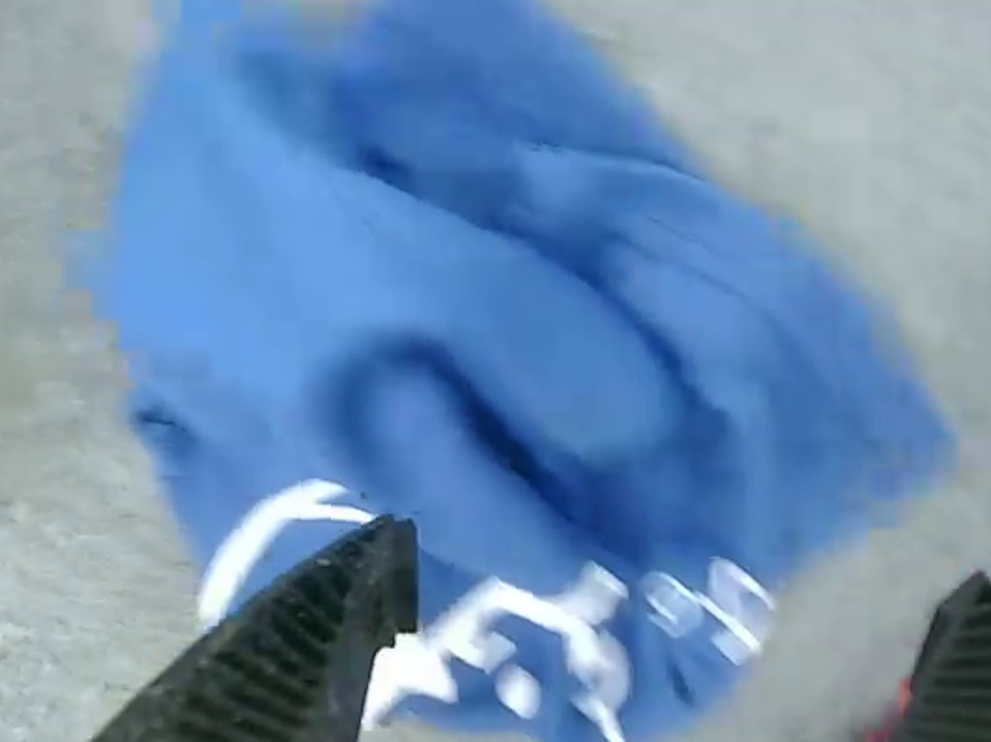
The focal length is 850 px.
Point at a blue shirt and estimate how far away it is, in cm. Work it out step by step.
Pixel: (500, 384)
Edges: (134, 100), (753, 656)
Apparent size = sqrt((753 - 134)^2 + (656 - 100)^2) = 832 px
Actual size: about 21.2 cm
Depth = focal length * actual size / apparent size = 850 * 21.2 / 832 = 21.7 cm
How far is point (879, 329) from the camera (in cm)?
20.3
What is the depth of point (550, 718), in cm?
25.4
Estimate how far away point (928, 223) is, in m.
0.193
